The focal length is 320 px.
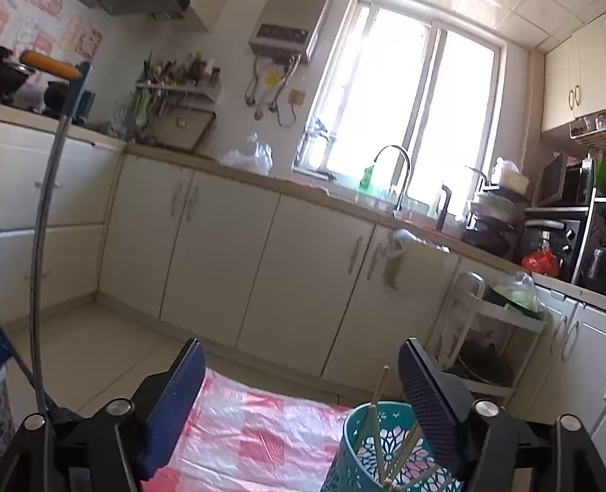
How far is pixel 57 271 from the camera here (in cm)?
106.5

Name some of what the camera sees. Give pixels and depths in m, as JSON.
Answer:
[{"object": "red-and-white checked tablecloth", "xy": [240, 468], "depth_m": 0.299}]

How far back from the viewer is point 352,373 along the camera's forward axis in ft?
4.23

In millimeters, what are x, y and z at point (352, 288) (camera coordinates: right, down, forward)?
(196, 169, 1260)

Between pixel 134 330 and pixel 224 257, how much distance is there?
56.6 centimetres

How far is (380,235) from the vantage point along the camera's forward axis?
48.60 inches

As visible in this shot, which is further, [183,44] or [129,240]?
[183,44]

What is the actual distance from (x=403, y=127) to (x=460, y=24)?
103.2 centimetres

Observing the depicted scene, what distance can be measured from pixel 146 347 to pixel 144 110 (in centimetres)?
136.5

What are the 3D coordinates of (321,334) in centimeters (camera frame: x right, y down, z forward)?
(7.6, 36.3, 128.4)

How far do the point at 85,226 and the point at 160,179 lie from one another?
407mm

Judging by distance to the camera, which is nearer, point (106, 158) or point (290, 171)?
point (106, 158)

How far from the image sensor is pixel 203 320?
1325mm

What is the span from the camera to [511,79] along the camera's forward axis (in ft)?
5.40

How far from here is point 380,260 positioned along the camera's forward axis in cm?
124.2

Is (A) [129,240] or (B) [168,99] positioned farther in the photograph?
(B) [168,99]

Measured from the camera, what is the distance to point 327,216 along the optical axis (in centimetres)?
124.8

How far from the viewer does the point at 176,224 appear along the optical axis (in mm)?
1300
